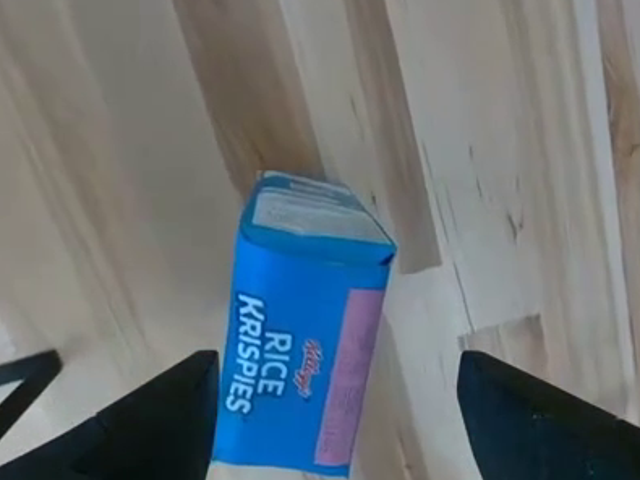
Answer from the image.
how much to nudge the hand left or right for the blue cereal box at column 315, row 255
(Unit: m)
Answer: Left 0.006 metres.
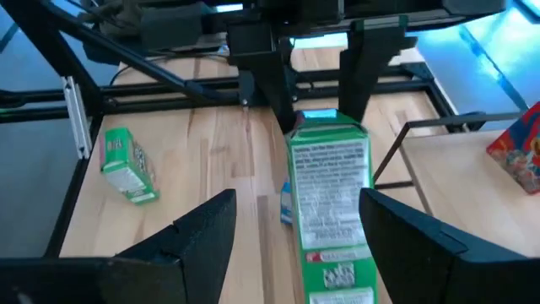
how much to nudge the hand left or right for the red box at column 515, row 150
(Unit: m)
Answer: Right 0.275 metres.
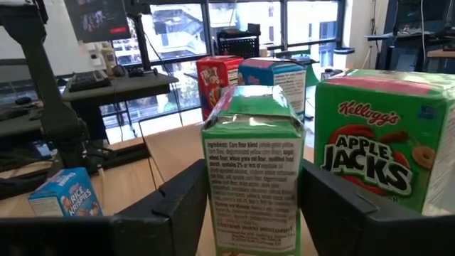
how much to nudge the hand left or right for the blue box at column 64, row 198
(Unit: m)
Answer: Left 0.251 metres.
